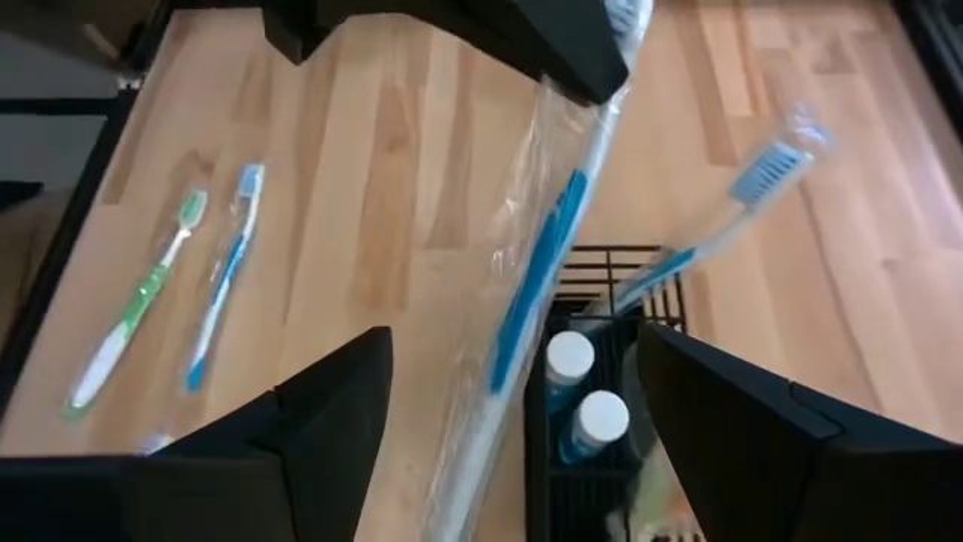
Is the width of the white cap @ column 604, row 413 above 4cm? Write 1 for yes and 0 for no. 0
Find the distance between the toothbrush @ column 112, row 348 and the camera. ~34.8cm.
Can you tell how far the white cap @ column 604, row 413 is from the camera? ~22.6cm.
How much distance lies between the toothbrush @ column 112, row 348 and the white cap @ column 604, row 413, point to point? ~34.2cm.
